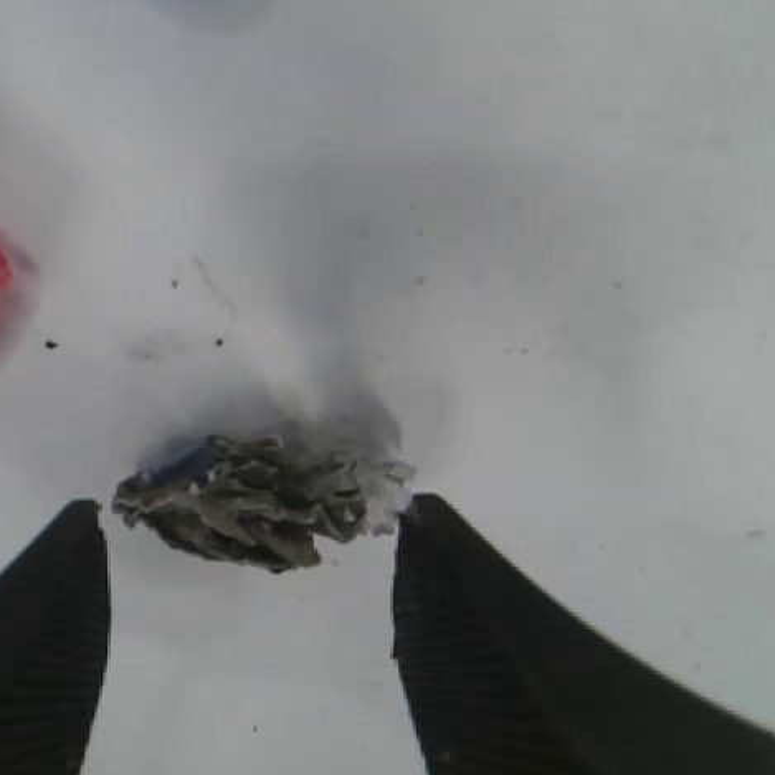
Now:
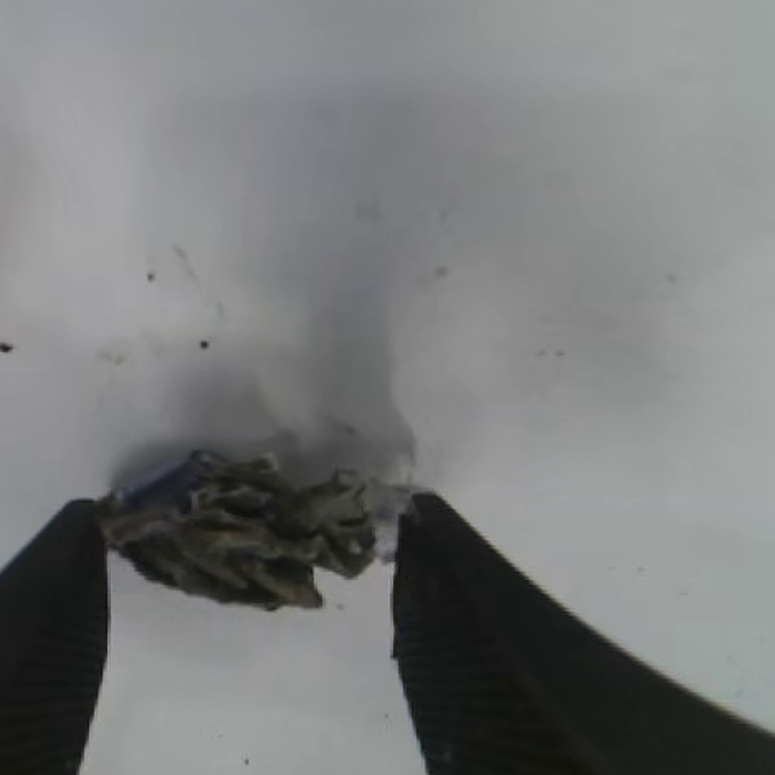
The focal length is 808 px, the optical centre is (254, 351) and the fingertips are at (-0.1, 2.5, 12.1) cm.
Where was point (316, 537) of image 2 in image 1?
[315, 506]
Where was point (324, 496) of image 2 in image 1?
[322, 474]
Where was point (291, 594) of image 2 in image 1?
[294, 553]
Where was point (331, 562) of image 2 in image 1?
[327, 527]
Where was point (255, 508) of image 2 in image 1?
[263, 480]
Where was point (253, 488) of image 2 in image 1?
[261, 462]
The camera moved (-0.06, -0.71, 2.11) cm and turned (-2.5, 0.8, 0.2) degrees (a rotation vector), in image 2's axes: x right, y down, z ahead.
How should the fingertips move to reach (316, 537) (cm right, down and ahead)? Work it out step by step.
Match in image 1: (315, 506)
Lens distortion: small
With the camera's turn undone = (315, 506) rotated by (2.5, -0.8, -0.2) degrees = (304, 469)
Parallax in y = 469 − 537 = -68 px
Pixels from centre = 469 − 351 = 118 px
Depth = (focal length × move down − pixels from centre × move ahead) ÷ parallax = (808 × (-0.71) − 118 × 2.11) ÷ (-68) = (-573.68 − 248.98) ÷ (-68) = -822.66 ÷ (-68) = 12.1 cm
Right of the camera = (x − centre x) × depth ÷ focal length = (316 − 254) × 12.1 ÷ 808 = 0.9 cm
Down from the camera = (y − centre y) × depth ÷ focal length = (537 − 351) × 12.1 ÷ 808 = 2.8 cm
Offset = (right, down, depth) − fingertips = (0.9, 2.8, 12.1) − (-0.1, 2.5, 12.1) = (1.0, 0.3, 0.0) cm
Would the fingertips close on that exact spot? yes
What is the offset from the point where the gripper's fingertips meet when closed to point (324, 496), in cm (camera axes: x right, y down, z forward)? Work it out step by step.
Match in image 1: (322, 474)
Lens distortion: small
With the camera's turn undone = (322, 474) rotated by (2.5, -0.8, -0.2) degrees = (311, 438)
Parallax in y = 438 − 496 = -58 px
Pixels from centre = 438 − 351 = 87 px
Depth = (focal length × move down − pixels from centre × move ahead) ÷ parallax = (808 × (-0.71) − 87 × 2.11) ÷ (-58) = (-573.68 − 183.57) ÷ (-58) = -757.25 ÷ (-58) = 13.1 cm
Right of the camera = (x − centre x) × depth ÷ focal length = (324 − 254) × 13.1 ÷ 808 = 1.1 cm
Down from the camera = (y − centre y) × depth ÷ focal length = (496 − 351) × 13.1 ÷ 808 = 2.4 cm
Offset = (right, down, depth) − fingertips = (1.1, 2.4, 13.1) − (-0.1, 2.5, 12.1) = (1.2, -0.1, 1.0) cm
Would the fingertips close on that exact spot? maybe
